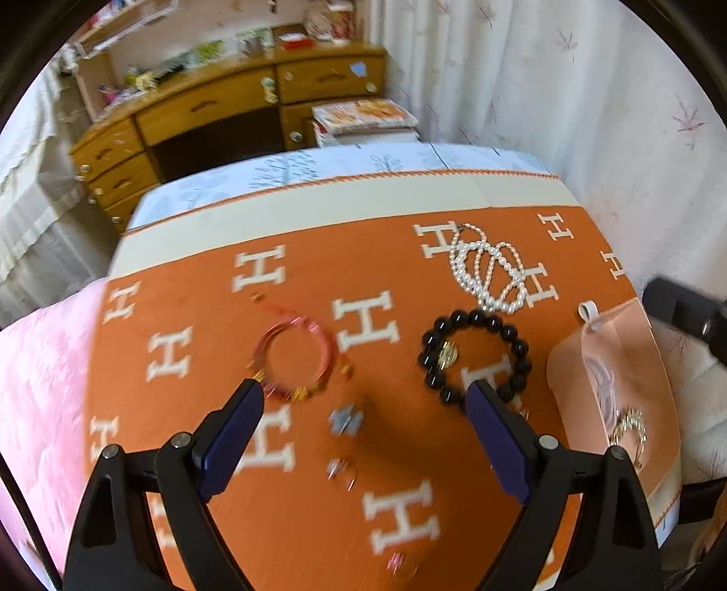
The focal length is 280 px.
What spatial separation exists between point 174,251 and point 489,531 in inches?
15.24

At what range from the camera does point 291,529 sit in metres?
0.140

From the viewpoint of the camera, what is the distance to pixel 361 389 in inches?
7.50

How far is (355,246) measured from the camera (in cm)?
25.2

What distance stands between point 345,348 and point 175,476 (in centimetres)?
15.8

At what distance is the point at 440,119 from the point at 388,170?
43.3 cm

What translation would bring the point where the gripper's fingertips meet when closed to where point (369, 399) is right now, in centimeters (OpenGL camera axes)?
(0.5, -2.8, -5.6)

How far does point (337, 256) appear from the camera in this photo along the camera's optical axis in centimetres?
24.6

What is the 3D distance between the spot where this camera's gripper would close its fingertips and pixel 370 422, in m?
0.065

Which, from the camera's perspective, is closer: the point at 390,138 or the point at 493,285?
the point at 493,285

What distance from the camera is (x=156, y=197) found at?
0.304 metres

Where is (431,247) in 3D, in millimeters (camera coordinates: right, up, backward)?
(65, 57, -253)

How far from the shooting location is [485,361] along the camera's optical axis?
200 millimetres

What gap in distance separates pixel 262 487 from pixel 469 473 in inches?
5.64

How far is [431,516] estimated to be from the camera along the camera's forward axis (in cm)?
14.6

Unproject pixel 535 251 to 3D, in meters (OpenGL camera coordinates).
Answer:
(0.189, 0.062, -0.257)

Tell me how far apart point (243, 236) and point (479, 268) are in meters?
0.232

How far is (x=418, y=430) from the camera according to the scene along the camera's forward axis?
176 millimetres

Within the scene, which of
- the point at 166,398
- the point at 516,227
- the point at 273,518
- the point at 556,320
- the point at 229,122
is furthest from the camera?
the point at 229,122

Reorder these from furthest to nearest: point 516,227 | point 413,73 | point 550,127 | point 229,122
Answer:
point 229,122 > point 413,73 > point 550,127 > point 516,227

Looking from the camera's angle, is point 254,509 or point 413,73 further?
point 413,73

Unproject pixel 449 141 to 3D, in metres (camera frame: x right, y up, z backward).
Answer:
(0.223, 0.425, -0.594)

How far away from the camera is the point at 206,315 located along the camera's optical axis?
0.215 metres

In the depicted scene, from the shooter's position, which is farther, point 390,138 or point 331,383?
point 390,138

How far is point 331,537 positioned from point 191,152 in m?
1.158

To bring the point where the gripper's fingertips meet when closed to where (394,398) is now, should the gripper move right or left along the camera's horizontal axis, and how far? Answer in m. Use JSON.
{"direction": "right", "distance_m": 0.023}

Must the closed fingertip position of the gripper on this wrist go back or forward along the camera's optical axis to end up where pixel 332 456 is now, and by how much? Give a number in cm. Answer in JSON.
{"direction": "forward", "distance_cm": 3.7}
